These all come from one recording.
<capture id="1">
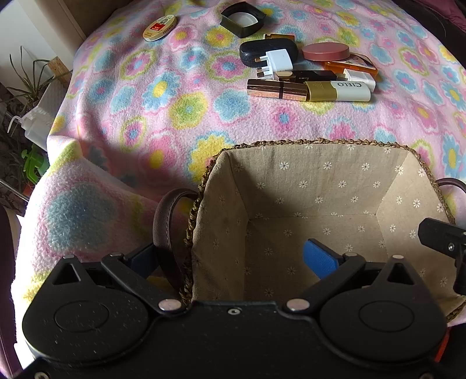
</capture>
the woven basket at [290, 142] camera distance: 20.0 cm
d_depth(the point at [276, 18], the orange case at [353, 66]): 6.7 cm
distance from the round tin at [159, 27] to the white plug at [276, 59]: 25.1 cm
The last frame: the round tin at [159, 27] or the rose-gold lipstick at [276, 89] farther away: the round tin
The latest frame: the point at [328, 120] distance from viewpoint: 21.7 cm
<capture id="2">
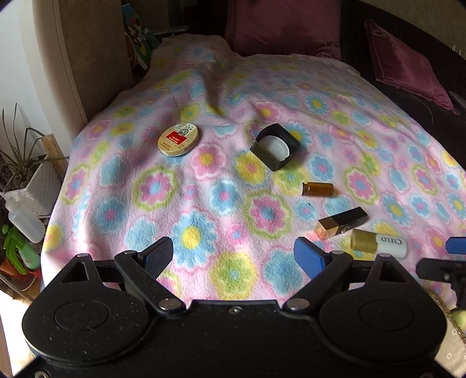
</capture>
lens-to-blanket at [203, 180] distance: 30.4 cm
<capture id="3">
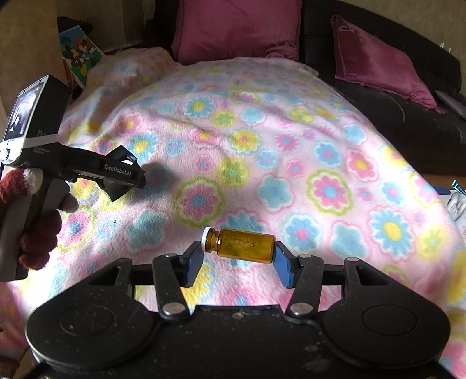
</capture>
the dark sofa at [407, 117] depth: 63.8 cm
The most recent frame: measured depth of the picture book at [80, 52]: 56.4 cm
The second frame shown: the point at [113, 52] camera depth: 45.5 cm
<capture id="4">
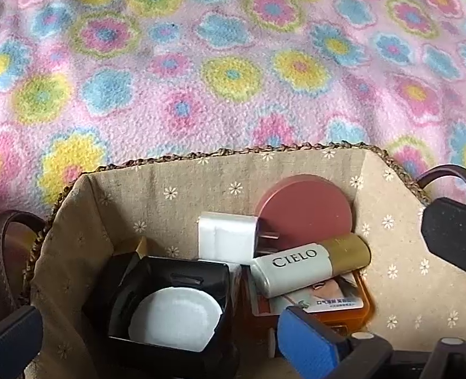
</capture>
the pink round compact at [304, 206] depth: 28.0 cm
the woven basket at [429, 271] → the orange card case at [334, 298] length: 6.6 cm
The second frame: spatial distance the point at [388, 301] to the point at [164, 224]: 25.1 cm
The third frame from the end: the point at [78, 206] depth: 26.8 cm
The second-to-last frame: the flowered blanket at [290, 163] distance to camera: 31.2 cm
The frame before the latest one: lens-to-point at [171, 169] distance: 30.4 cm
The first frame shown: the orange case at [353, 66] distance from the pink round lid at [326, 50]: 4.2 cm
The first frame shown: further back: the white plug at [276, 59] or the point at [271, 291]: the white plug at [276, 59]
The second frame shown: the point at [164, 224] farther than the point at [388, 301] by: 21.0 cm
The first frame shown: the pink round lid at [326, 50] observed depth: 23.2 cm
